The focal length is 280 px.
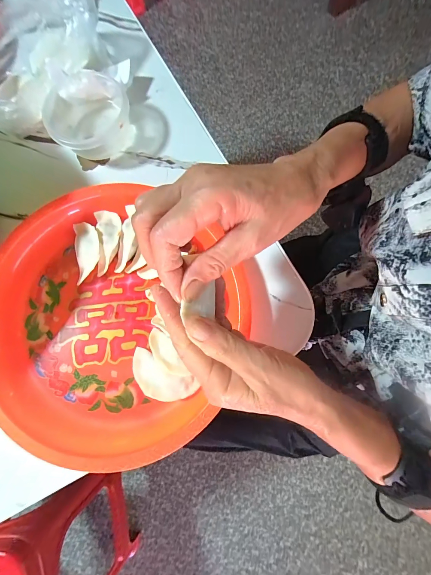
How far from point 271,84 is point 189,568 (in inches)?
64.58

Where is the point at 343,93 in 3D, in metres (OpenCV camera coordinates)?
(0.472, -0.715, 1.017)

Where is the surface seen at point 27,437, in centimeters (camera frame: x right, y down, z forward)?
(-18.6, 14.8, 27.3)

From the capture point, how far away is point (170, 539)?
82.7cm

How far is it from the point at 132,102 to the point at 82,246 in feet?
0.70

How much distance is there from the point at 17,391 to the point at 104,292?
135 mm

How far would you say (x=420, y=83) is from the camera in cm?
24.6

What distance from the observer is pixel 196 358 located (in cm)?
18.7

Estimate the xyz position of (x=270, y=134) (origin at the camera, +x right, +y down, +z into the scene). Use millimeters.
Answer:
(209, -577, 1046)

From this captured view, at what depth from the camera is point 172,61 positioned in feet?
3.57

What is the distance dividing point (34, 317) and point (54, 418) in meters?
0.12

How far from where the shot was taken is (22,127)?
1.144 ft

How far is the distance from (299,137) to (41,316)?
1065mm

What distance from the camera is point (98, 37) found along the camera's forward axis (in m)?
0.38

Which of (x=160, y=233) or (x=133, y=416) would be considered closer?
(x=160, y=233)

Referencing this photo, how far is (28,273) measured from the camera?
33.1 cm

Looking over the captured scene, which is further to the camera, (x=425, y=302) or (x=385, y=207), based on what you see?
(x=385, y=207)

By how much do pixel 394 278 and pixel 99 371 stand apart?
0.983 ft

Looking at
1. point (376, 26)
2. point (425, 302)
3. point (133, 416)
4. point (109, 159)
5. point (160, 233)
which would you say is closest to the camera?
point (160, 233)

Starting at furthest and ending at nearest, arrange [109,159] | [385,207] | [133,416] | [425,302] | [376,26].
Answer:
[376,26] → [109,159] → [133,416] → [385,207] → [425,302]

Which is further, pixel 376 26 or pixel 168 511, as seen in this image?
pixel 376 26

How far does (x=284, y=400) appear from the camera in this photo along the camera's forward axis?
193 millimetres

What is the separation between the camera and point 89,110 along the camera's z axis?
370mm
